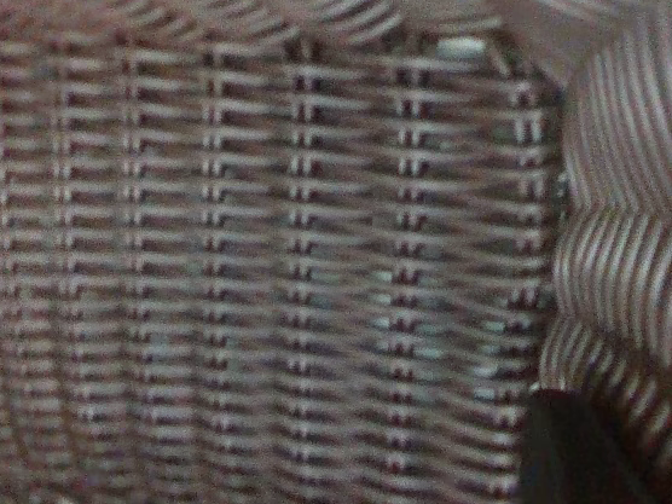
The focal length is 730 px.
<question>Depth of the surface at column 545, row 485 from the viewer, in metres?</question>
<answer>~0.109 metres</answer>
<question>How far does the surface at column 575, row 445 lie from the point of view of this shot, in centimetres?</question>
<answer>~10.5 centimetres</answer>
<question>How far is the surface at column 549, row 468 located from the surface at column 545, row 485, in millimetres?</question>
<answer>~4 millimetres</answer>
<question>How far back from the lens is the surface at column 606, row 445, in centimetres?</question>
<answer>~10.5 centimetres</answer>
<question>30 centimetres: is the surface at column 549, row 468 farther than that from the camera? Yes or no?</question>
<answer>no</answer>
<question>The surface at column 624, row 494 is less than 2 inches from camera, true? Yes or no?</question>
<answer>no</answer>
